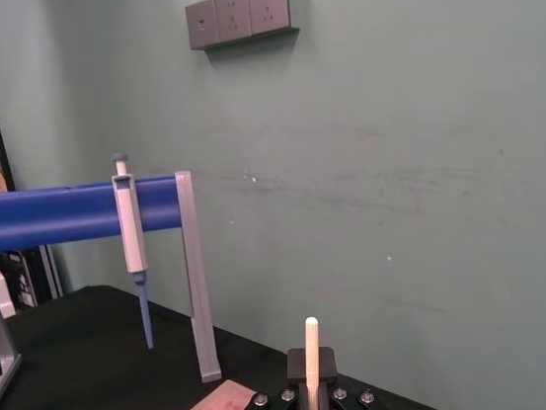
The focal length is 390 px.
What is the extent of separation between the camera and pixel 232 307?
3.420ft

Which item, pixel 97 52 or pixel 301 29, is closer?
pixel 301 29

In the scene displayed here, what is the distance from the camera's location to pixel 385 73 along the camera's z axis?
25.84 inches

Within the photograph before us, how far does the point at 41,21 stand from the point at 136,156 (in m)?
0.573

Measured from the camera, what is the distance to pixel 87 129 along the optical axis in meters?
1.261

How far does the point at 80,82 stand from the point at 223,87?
1.976ft

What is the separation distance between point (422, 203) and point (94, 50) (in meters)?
1.002

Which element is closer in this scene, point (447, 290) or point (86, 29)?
point (447, 290)

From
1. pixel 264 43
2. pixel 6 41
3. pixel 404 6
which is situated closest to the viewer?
pixel 404 6

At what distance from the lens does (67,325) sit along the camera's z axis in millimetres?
694

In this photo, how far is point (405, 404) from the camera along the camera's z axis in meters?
0.446

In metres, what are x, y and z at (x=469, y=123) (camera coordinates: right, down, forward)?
(0.305, -0.127, 0.594)

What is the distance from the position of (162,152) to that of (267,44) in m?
0.436

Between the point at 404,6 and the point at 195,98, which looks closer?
the point at 404,6

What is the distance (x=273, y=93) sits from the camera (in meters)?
0.802

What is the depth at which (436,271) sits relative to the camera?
679 millimetres

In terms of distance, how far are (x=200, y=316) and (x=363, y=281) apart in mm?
384

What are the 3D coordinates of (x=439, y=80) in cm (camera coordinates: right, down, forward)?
(26.3, -19.6, 60.7)

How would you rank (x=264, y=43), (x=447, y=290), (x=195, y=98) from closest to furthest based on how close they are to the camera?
(x=447, y=290) → (x=264, y=43) → (x=195, y=98)

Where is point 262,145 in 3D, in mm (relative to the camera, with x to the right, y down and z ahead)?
(-23, -128, 850)

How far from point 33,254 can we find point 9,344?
3.687 ft

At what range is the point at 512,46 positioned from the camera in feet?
1.771

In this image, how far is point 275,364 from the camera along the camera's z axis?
1.783 ft
